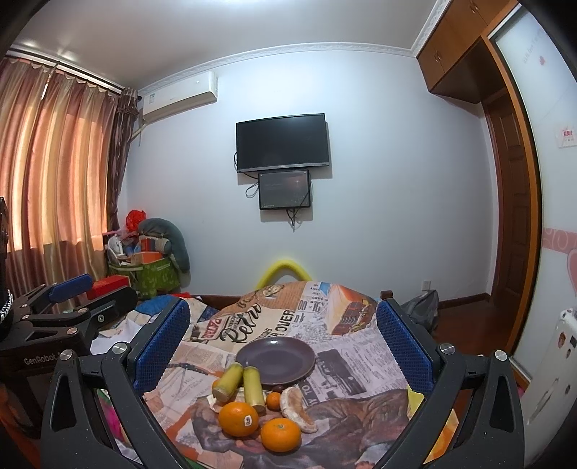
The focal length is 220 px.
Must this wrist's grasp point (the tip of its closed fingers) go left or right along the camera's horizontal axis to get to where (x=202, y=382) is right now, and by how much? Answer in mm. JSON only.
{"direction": "left", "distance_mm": 177}

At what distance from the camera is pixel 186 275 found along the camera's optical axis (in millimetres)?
1939

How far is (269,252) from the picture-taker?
5.918ft

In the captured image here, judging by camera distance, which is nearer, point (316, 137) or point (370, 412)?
point (370, 412)

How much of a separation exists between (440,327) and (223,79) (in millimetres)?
2890

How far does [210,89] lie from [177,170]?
0.797 metres

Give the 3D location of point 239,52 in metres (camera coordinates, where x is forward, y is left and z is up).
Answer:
(1.572, 0.409, 1.803)

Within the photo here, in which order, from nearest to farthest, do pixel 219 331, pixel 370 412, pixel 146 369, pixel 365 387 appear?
pixel 146 369
pixel 370 412
pixel 365 387
pixel 219 331

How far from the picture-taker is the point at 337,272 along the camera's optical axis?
1749 millimetres

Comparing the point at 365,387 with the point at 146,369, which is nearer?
the point at 146,369

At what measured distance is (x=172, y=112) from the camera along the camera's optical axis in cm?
175.6

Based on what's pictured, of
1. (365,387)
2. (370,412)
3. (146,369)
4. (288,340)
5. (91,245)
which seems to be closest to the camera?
(146,369)

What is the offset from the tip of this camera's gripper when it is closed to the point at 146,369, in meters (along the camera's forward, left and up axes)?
(-0.067, 0.052, -0.013)

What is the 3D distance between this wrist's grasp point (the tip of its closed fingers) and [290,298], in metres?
0.776

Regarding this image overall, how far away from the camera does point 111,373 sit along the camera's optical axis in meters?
0.047

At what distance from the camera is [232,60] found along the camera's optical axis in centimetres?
161.2

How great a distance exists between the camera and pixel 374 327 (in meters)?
0.647

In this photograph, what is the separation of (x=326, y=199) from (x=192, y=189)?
115.2cm

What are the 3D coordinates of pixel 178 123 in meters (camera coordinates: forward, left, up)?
(1.787, 1.003, 1.125)

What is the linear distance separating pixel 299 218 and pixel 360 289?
765 mm

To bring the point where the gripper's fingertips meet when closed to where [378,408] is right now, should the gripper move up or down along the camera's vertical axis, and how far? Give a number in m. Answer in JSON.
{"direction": "down", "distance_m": 0.293}

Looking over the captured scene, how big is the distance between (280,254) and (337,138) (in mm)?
1040

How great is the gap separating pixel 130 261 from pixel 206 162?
1.065 meters

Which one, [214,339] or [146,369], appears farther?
[214,339]

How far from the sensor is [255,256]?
1.824 meters

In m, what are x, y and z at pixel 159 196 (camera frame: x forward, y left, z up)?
(1.894, 1.176, 0.413)
